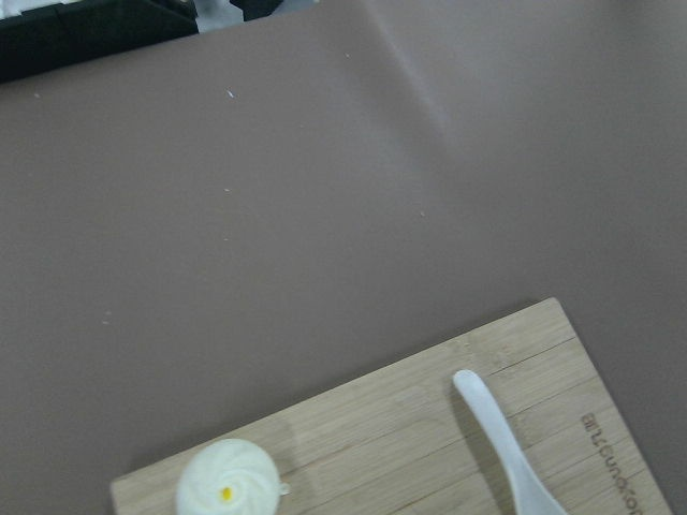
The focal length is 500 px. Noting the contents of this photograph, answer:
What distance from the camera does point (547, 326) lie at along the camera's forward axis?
374 millimetres

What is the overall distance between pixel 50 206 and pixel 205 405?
197 millimetres

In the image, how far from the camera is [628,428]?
1.201 ft

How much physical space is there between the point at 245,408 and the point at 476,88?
0.346 metres

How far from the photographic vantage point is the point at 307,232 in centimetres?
39.8

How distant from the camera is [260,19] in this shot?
1.543 feet

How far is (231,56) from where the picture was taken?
1.484 ft

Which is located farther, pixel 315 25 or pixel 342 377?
pixel 315 25

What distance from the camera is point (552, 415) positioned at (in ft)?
1.146

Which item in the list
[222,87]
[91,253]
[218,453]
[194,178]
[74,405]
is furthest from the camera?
[222,87]

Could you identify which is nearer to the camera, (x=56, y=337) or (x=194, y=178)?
(x=56, y=337)

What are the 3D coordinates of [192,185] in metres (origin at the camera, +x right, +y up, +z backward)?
(-0.122, 0.061, -0.403)

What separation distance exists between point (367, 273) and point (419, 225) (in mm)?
61

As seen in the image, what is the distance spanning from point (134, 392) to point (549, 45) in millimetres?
484

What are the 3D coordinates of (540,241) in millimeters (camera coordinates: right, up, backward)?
(163, 15, -415)

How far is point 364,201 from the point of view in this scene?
1.355 feet

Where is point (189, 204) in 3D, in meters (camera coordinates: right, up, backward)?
(-0.123, 0.045, -0.397)

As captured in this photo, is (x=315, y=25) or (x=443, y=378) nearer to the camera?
(x=443, y=378)

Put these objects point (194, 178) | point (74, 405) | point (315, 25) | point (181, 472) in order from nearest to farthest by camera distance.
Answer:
point (181, 472) < point (74, 405) < point (194, 178) < point (315, 25)

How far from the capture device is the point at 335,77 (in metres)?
0.455

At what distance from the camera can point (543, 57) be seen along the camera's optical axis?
48.6cm

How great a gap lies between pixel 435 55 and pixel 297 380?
0.327m

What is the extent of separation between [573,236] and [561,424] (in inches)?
6.21
